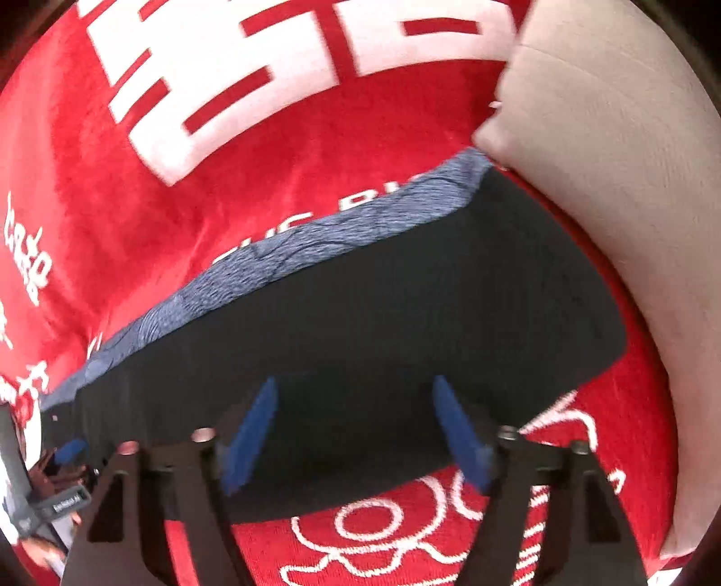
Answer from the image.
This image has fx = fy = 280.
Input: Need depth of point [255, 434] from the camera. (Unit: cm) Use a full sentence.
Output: Looking through the camera, point [255, 434] is about 8.7 cm away.
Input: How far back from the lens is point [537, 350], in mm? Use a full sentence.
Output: Point [537, 350] has a depth from the camera of 106 mm.
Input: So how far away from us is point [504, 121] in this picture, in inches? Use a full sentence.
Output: In this image, the depth of point [504, 121] is roughly 5.9 in.
